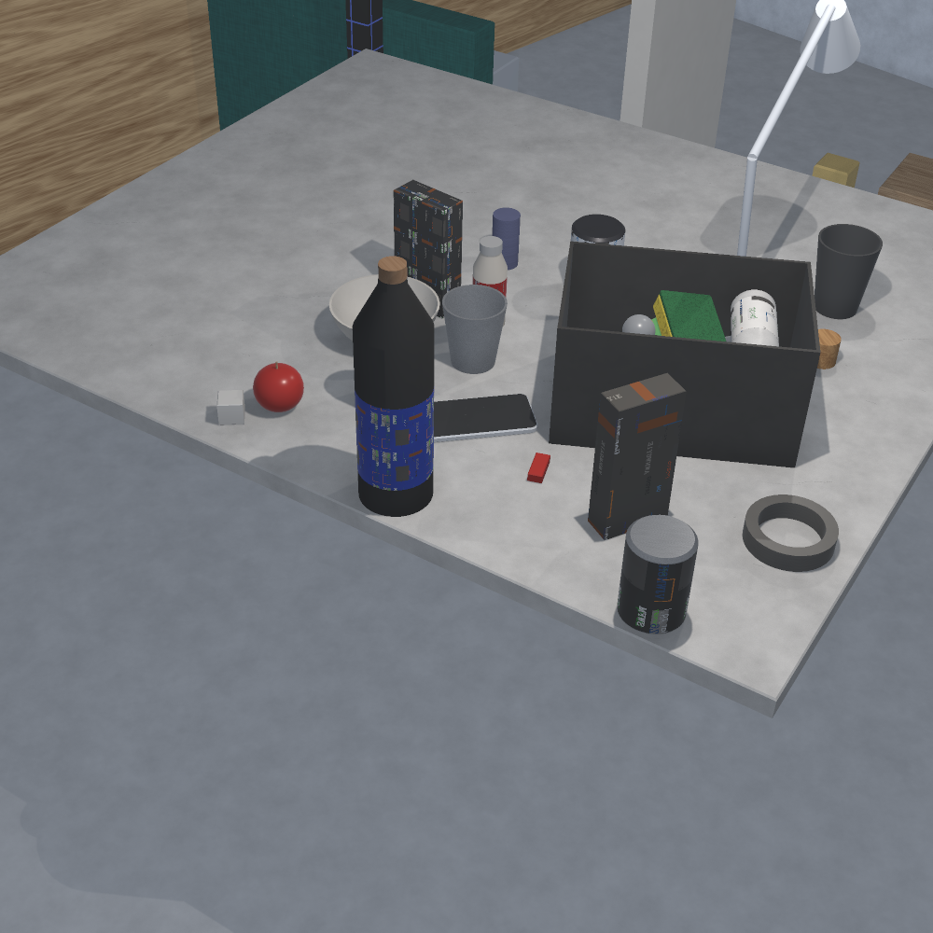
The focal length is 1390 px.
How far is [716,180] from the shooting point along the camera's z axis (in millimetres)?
2253

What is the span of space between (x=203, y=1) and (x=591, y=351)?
2.50 meters

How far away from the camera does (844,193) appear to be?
7.311 feet

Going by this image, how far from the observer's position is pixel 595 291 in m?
1.80

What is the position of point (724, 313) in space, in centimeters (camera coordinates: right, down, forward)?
(33.2, -19.6, 179.2)

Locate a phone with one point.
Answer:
(483, 417)

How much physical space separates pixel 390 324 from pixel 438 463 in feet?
0.90

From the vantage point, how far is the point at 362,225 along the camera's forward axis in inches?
83.39

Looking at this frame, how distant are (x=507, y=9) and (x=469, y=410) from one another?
316.8cm

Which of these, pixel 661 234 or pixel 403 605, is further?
pixel 403 605

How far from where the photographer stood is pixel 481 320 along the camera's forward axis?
1.76m

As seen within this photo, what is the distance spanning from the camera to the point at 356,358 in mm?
1491

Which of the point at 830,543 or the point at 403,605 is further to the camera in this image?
the point at 403,605

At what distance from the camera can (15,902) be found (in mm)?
2143

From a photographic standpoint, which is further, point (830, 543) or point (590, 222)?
point (590, 222)

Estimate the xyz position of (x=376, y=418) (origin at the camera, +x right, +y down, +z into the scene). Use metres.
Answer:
(-0.098, -0.052, 1.518)

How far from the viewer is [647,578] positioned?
141.6cm

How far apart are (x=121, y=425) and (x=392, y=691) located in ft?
3.23
